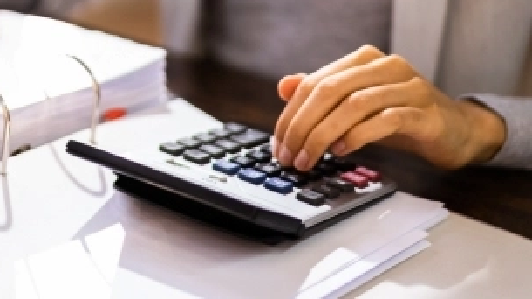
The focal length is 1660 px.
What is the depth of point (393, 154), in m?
1.076
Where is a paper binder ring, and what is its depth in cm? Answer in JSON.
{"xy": [4, 114], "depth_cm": 98.8}
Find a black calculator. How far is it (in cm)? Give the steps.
Pixel: (241, 182)
Edges: (67, 151), (391, 193)
Size in pixels = √((391 - 67)² + (193 - 151)²) = 327 px
Physical size ≈ 18.5 cm
Distance = focal length × physical size / size in pixels = 1660 × 18.5 / 327 = 93.9 cm
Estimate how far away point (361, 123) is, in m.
0.975
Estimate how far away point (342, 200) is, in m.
0.934
